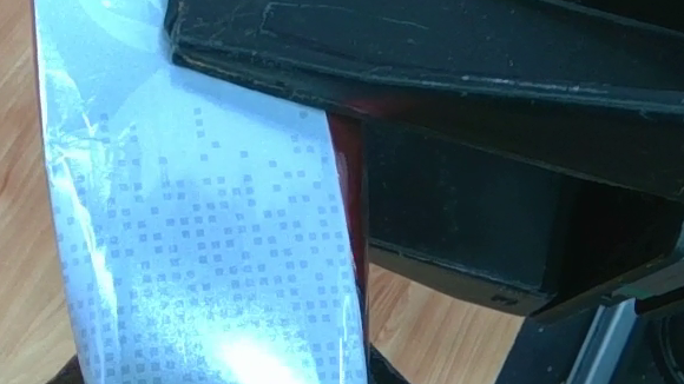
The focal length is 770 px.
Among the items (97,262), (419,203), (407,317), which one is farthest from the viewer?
(407,317)

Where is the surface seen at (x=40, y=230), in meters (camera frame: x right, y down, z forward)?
(-0.141, 0.018, 0.343)

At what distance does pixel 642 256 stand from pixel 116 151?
88mm

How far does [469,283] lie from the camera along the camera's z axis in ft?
0.521

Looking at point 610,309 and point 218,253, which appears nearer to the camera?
point 218,253

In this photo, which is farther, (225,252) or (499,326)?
(499,326)

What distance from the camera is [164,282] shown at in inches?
3.92

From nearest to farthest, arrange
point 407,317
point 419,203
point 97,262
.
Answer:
point 97,262 < point 419,203 < point 407,317

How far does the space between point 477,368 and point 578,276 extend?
0.225 metres

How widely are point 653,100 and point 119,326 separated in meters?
0.071

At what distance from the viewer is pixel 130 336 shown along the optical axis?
0.320 feet

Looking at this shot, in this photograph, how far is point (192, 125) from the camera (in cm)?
10.5

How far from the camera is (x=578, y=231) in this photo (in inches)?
6.27

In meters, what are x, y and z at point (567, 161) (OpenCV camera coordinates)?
(0.030, -0.004, 0.107)

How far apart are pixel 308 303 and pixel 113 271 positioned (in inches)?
1.04

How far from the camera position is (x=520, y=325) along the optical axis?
0.379 meters

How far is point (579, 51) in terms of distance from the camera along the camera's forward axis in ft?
0.355

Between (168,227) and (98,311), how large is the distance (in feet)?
0.047

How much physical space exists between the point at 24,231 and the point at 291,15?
0.917ft

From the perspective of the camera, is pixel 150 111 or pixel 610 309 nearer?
pixel 150 111

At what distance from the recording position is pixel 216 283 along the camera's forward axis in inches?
3.97

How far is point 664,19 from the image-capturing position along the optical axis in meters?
0.111

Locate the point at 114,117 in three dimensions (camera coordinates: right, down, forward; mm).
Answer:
(-31, -10, 103)
